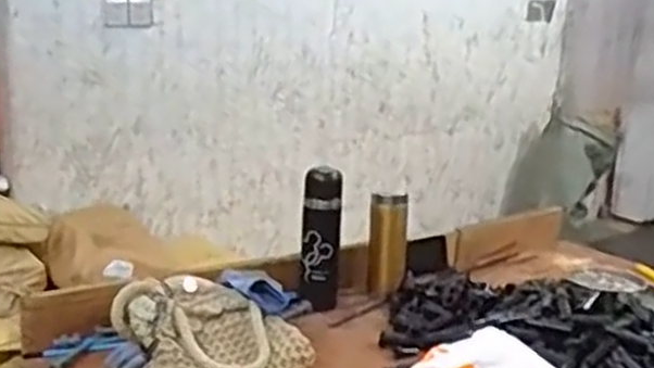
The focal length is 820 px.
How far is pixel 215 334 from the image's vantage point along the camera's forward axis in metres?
1.128

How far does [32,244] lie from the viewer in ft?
7.560

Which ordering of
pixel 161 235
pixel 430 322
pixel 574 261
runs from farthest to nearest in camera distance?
pixel 161 235
pixel 574 261
pixel 430 322

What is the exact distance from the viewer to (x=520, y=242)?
161.0cm

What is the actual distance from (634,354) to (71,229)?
181.6 centimetres

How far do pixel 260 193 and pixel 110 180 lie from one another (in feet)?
1.926

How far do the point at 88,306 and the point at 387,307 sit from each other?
486 mm

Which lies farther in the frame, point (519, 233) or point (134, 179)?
point (134, 179)

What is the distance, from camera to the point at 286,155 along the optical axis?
2988 millimetres

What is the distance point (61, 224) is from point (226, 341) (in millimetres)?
1493

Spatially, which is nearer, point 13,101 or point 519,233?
point 519,233

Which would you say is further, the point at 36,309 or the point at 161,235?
the point at 161,235

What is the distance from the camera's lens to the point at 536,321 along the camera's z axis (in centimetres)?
114.9

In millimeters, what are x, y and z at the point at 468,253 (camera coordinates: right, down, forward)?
(263, 131, 1568)

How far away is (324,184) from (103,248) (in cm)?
110.5

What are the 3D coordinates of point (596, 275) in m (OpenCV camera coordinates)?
(0.471, 0.161, 1.498)

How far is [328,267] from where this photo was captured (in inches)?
51.04

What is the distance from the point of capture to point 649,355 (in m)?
1.040

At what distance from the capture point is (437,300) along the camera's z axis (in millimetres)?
1307

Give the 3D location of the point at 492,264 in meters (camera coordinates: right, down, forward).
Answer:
(0.302, 0.149, 1.547)

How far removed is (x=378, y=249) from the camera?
1380mm

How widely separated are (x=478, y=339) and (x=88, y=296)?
61.5 centimetres

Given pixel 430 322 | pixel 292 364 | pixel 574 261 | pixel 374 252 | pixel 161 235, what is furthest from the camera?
pixel 161 235
